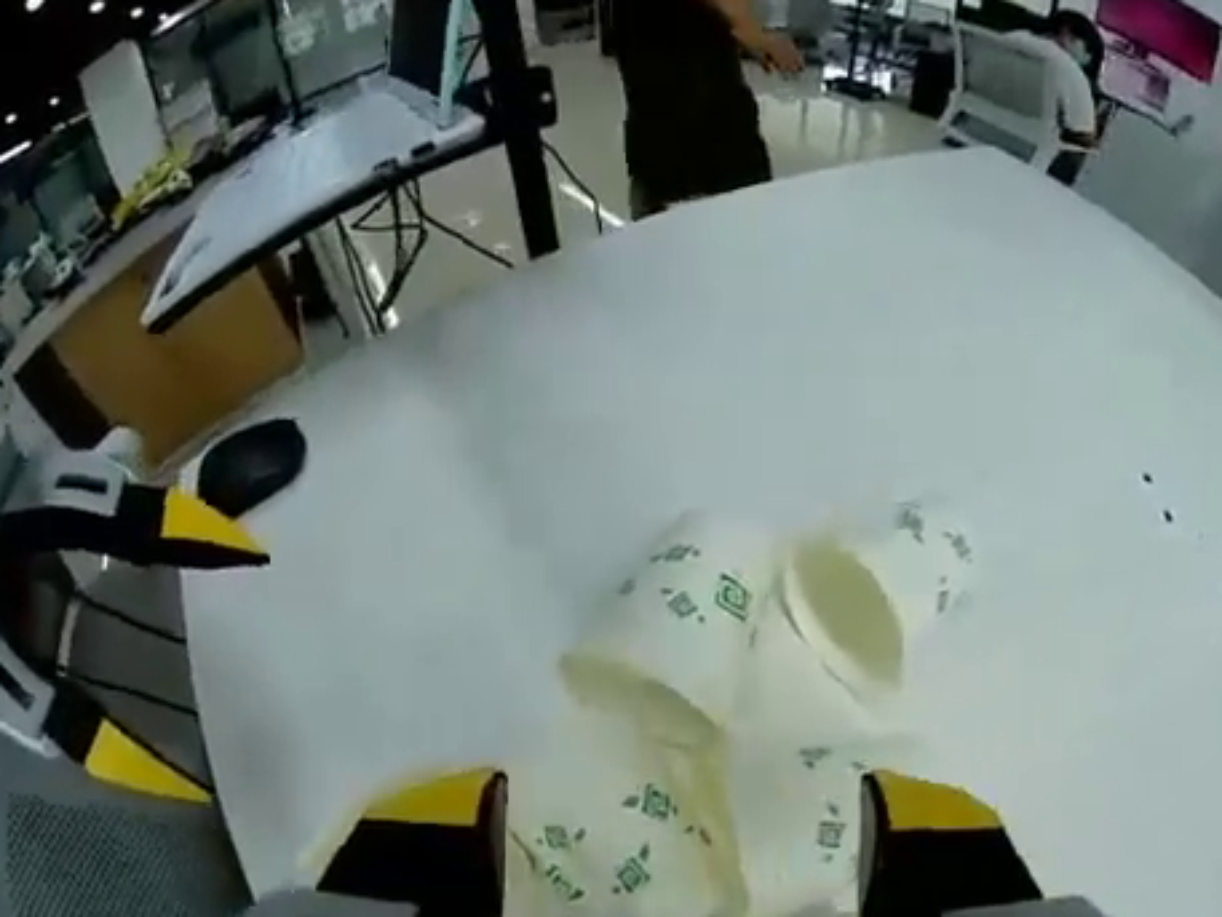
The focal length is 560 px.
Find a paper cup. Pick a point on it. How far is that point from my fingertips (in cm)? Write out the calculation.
Where the fingertips would meet: at (727, 732), depth ≈ 12.8 cm
Paper cup: at (661, 661), depth ≈ 18.6 cm
Forward = object depth − fingertip depth = 18.6 − 12.8 = 5.8 cm
Right of the fingertips ≈ -1.8 cm
Down from the fingertips ≈ -0.1 cm
Straight-line distance = √(forward² + right² + down²) = √(5.8² + (-1.8)² + (-0.1)²) = 6.1 cm
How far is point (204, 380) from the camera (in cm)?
124.4
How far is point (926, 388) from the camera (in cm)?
35.8
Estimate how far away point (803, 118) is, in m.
2.616
